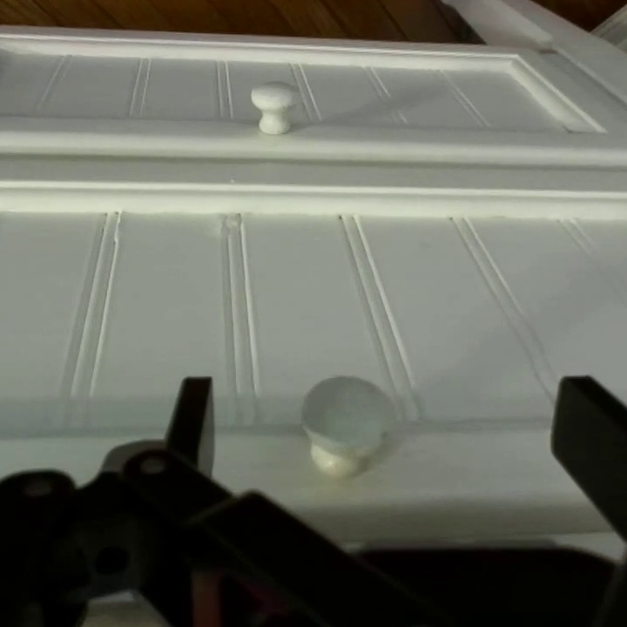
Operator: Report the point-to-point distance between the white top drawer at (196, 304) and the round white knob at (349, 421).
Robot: about 99 mm
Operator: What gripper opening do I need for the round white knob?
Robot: about 28 mm
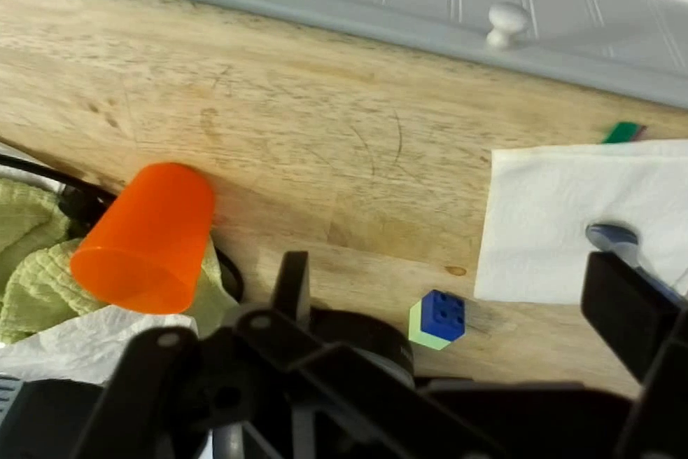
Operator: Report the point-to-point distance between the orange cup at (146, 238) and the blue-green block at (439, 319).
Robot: about 237 mm
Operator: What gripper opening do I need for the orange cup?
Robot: about 69 mm
